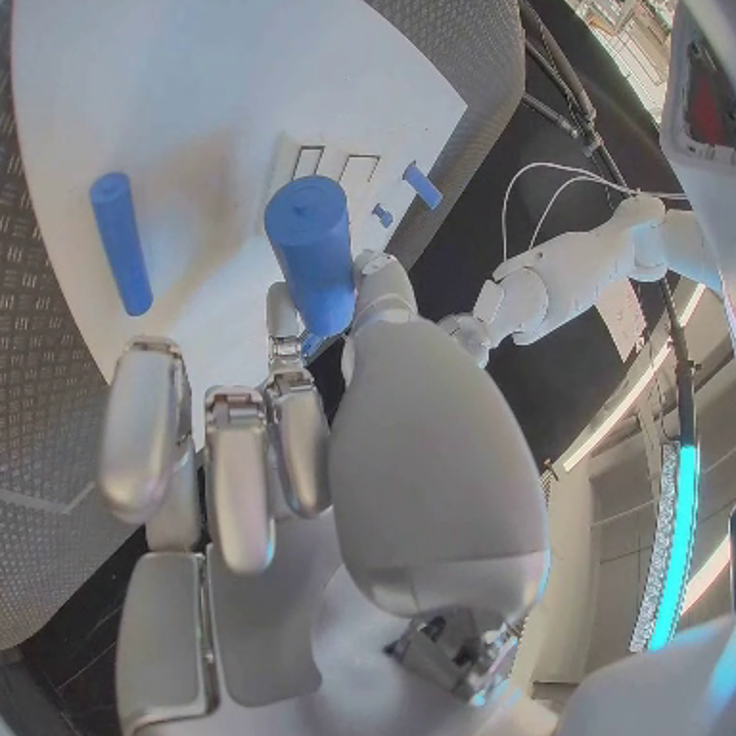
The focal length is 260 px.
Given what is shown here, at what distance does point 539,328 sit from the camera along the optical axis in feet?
1.18

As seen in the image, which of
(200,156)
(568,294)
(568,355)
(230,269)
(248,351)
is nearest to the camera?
(200,156)

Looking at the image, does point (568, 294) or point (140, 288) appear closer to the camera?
point (140, 288)

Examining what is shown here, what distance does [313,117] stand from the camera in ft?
0.36

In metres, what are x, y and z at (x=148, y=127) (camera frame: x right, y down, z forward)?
(-0.072, -0.065, 0.052)

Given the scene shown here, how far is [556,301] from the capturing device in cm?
34.1

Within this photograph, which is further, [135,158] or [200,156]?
[200,156]

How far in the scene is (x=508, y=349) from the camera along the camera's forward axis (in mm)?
1010

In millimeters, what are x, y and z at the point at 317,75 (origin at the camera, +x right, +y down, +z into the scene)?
(-22, -113, 93)

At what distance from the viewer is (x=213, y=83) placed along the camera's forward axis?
6.1 centimetres

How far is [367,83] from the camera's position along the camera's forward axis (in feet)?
0.39

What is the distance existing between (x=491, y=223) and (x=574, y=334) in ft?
1.89

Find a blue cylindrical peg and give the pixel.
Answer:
[317,253]

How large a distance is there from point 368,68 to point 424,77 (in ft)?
0.26

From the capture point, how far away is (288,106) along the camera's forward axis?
95 millimetres

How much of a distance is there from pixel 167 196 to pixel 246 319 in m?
0.12

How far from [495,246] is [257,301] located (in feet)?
2.69

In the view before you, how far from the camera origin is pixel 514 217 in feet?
2.26
